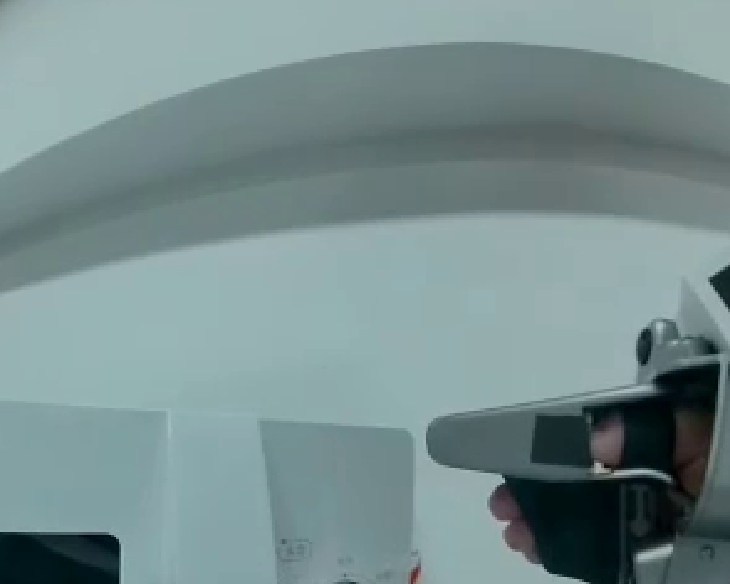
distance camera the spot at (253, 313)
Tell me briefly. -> About 53.0 centimetres from the camera.
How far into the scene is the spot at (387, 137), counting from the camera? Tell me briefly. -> Maybe 64.4 centimetres.
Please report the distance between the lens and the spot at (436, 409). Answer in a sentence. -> The spot at (436, 409) sits about 48.0 centimetres away.
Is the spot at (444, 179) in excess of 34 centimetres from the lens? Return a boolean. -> true
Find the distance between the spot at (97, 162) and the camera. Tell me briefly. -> Around 54.5 centimetres.
